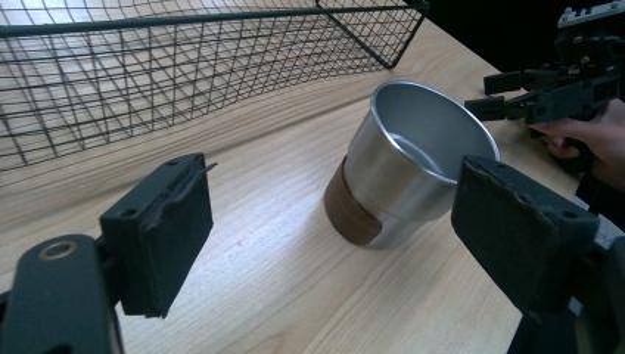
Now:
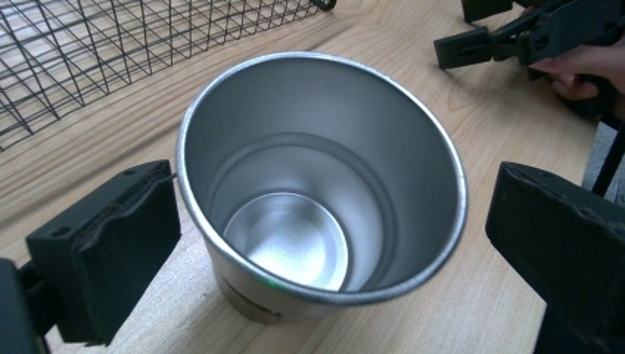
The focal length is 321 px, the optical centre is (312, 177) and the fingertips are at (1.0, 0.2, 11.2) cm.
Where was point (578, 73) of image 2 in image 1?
[566, 136]
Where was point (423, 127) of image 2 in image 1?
[476, 133]
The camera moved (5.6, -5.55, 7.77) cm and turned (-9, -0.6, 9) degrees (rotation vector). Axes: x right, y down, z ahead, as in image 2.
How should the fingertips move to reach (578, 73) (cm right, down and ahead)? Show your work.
Match in image 1: (566, 136)
Lens distortion: small
With the camera's turn undone = (566, 136) rotated by (9, 0.6, -9) degrees = (569, 41)
Shift in y = 41 - 73 = -32 px
Pixels from centre = 41 - 177 = -136 px
Depth = (focal length * move down - pixels from centre * move ahead) / shift = (321 * (-5.55) - (-136) * 7.77) / (-32) = (-1781.55 - (-1056.72)) / (-32) = -724.83 / (-32) = 22.7 cm
Right of the camera ≈ 19.1 cm
Down from the camera ≈ -7.5 cm
Offset = (right, down, depth) - fingertips = (19.1, -7.5, 22.7) - (1.0, 0.2, 11.2) = (18.1, -7.7, 11.5) cm
Between the fingers? no
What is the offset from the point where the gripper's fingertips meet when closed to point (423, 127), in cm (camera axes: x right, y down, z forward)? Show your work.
Match in image 1: (476, 133)
Lens distortion: small
With the camera's turn undone = (476, 133) rotated by (9, 0.6, -9) degrees = (474, 53)
Shift in y = 53 - 127 = -74 px
Pixels from centre = 53 - 177 = -124 px
Depth = (focal length * move down - pixels from centre * move ahead) / shift = (321 * (-5.55) - (-124) * 7.77) / (-74) = (-1781.55 - (-963.48)) / (-74) = -818.07 / (-74) = 11.1 cm
Right of the camera = (x - centre x) * depth / focal length = (423 - 312) * 11.1 / 321 = 3.8 cm
Down from the camera = (y - centre y) * depth / focal length = (127 - 177) * 11.1 / 321 = -1.7 cm
Offset = (right, down, depth) - fingertips = (3.8, -1.7, 11.1) - (1.0, 0.2, 11.2) = (2.8, -1.9, -0.1) cm
Between the fingers? no
